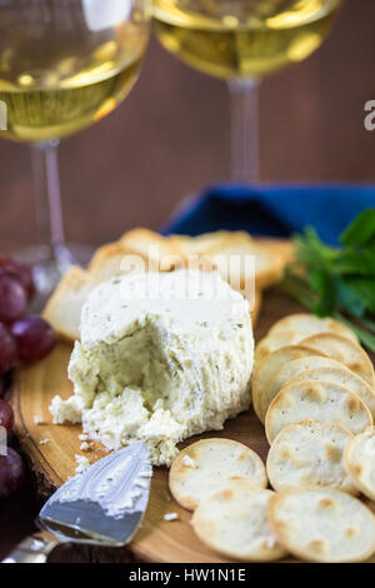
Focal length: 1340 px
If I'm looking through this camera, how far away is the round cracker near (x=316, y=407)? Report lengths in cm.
57.5 centimeters.

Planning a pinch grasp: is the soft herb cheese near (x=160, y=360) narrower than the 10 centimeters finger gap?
Yep.

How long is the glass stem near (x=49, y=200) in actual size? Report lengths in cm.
My estimate is 7.2 centimeters.

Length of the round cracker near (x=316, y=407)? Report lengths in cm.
Approximately 4.2 centimeters.

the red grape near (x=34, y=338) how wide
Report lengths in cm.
About 2.1 centimeters across.

